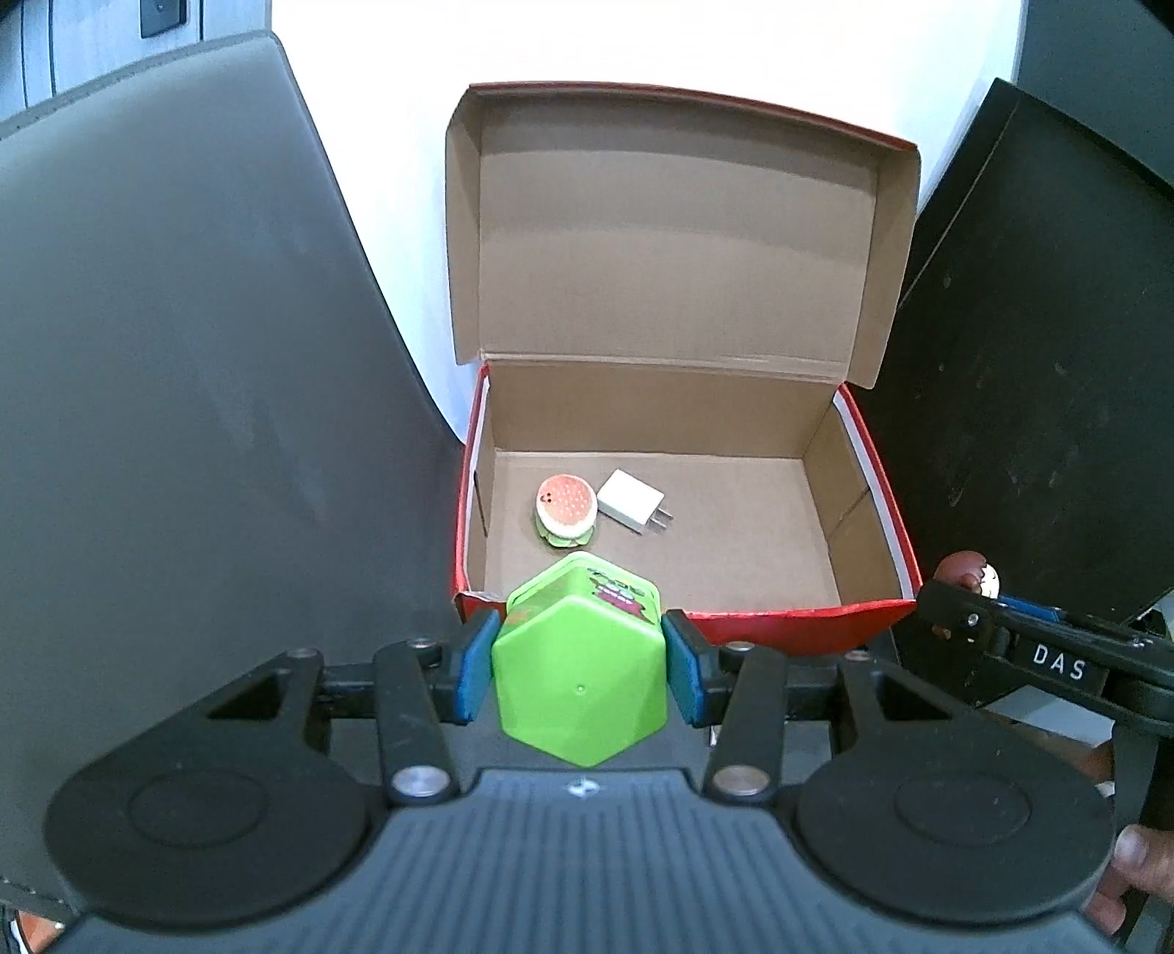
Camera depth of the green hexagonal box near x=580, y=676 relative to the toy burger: closer.
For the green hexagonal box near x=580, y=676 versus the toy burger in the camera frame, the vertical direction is down.
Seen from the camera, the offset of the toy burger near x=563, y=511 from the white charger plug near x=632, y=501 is 2.0 inches left, 0.3 inches down and 1.0 inches back.
